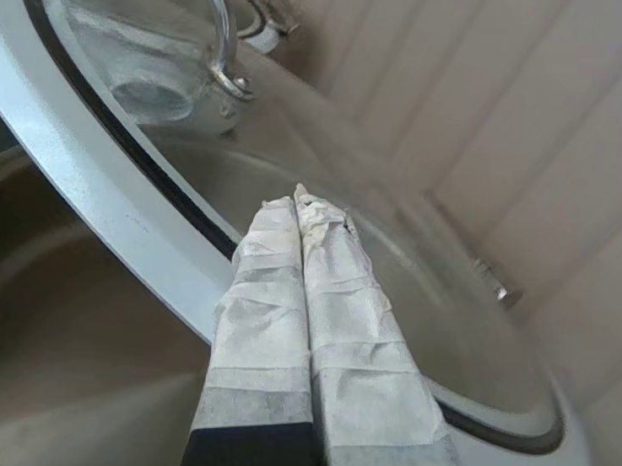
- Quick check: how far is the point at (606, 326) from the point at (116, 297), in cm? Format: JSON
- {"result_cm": 31.3}
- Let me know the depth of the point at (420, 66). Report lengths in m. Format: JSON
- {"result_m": 0.487}
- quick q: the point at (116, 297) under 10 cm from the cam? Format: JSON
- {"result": false}
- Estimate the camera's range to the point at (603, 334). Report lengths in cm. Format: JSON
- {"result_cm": 36.1}
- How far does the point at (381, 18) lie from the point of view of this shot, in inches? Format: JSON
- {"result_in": 20.7}
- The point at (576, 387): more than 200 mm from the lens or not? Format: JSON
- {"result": true}
